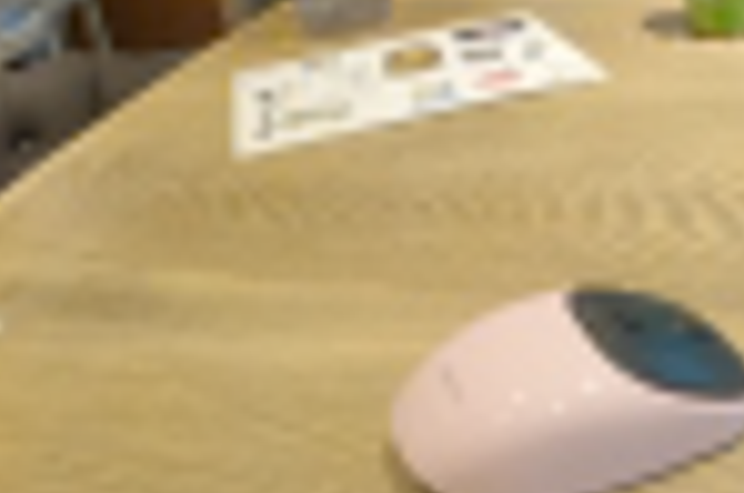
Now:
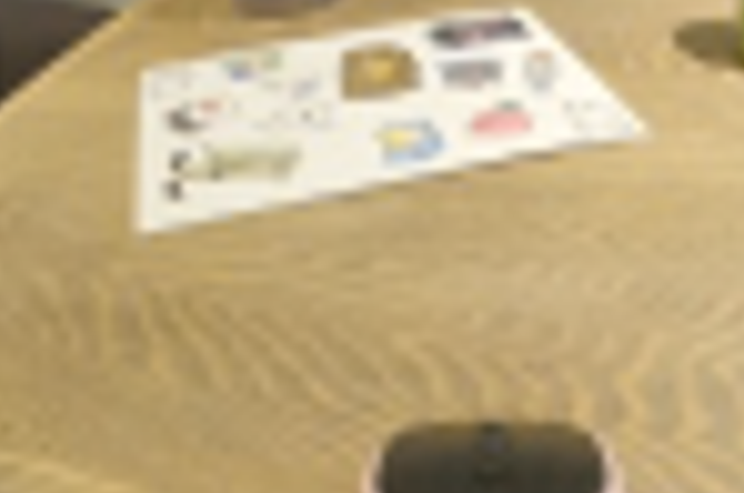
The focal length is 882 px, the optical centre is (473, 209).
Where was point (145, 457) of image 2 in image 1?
[242, 260]
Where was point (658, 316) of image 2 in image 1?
[596, 168]
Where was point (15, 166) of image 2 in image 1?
[141, 134]
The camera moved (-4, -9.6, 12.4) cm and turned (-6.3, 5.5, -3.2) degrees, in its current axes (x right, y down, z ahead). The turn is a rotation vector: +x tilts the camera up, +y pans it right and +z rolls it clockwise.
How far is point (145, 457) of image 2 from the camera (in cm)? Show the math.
Same point in image 1: (242, 260)
Lens distortion: too large to triangulate
Estimated depth: about 23.5 cm
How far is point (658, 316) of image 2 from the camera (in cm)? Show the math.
Same point in image 1: (596, 168)
Lens distortion: small
Corrected for the turn = (596, 168) rotated by (6.3, -5.5, 3.2) degrees = (516, 75)
Shift in y = 75 - 316 = -241 px
Pixels from centre = 75 - 209 = -134 px
Depth = (focal length * move down - pixels from centre * move ahead) / shift = (882 * (-9.6) - (-134) * 12.4) / (-241) = (-8467.2 - (-1661.6)) / (-241) = -6805.6 / (-241) = 28.2 cm
